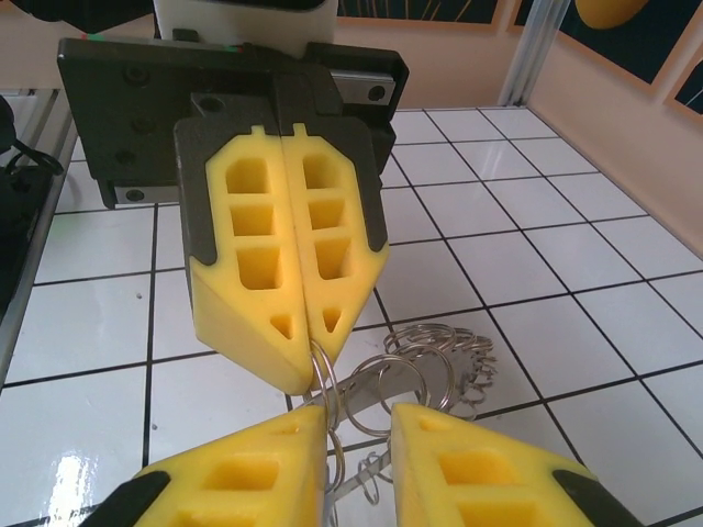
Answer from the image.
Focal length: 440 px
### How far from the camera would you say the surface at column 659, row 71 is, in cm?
approximately 56.9 cm

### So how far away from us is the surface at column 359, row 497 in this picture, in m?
approximately 0.284 m

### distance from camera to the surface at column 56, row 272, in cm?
approximately 38.7 cm

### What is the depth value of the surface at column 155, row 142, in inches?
approximately 5.1 in

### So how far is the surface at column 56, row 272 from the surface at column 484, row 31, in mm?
approximately 721 mm

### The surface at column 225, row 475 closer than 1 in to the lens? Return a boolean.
false

